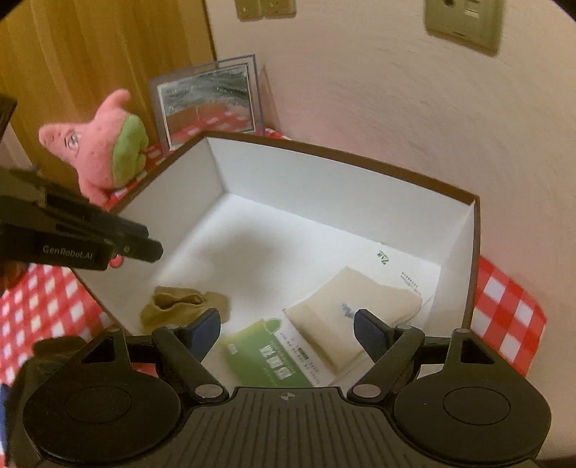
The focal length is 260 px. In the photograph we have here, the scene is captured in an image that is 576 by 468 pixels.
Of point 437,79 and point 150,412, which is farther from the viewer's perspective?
point 437,79

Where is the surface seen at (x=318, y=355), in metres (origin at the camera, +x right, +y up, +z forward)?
(0.029, -0.099, 0.237)

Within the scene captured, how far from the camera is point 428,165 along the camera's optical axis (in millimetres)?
303

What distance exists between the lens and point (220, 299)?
0.290 metres

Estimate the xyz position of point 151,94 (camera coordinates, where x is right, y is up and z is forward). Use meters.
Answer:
(-0.268, 0.307, 0.417)

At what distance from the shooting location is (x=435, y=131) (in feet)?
0.871

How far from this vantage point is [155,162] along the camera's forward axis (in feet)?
1.659

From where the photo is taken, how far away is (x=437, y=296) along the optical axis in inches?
9.91

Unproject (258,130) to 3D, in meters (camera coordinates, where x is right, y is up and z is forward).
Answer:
(-0.055, 0.227, 0.479)

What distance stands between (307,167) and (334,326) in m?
0.170

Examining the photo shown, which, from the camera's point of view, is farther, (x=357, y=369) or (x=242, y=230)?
(x=242, y=230)

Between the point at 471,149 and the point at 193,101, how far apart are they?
471mm

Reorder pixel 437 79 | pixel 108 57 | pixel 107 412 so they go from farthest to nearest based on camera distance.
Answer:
1. pixel 108 57
2. pixel 437 79
3. pixel 107 412

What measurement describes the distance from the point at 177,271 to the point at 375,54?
14.95 inches

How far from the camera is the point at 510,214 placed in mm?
233

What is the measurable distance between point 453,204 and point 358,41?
239mm

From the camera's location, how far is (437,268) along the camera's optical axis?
0.941 feet

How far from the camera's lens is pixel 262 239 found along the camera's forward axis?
0.346 meters

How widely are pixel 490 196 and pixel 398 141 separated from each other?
0.143 metres

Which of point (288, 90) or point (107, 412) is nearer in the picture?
point (107, 412)

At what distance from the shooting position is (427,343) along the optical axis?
0.273 ft

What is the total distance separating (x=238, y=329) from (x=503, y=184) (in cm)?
33.9

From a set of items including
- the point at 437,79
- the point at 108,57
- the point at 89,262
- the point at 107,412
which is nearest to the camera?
the point at 107,412
